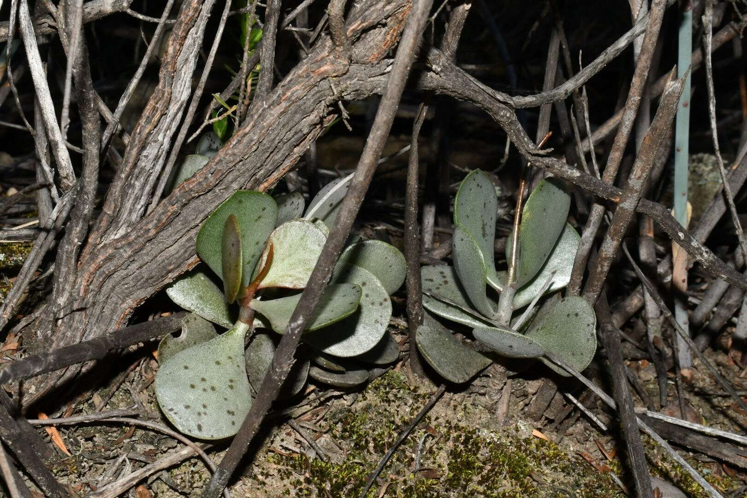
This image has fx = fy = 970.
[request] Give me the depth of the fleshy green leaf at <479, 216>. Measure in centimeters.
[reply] It's 44.9 cm away.
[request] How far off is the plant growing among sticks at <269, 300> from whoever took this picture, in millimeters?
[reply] Close to 420 mm.
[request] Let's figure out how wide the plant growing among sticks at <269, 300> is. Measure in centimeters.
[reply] 11.7 cm
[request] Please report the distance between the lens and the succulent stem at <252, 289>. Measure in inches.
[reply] It's 16.2 in away.
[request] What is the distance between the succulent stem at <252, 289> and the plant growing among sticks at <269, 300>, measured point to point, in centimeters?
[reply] Just about 1.1 cm.
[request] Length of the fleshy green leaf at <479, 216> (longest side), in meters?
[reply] 0.053 m.
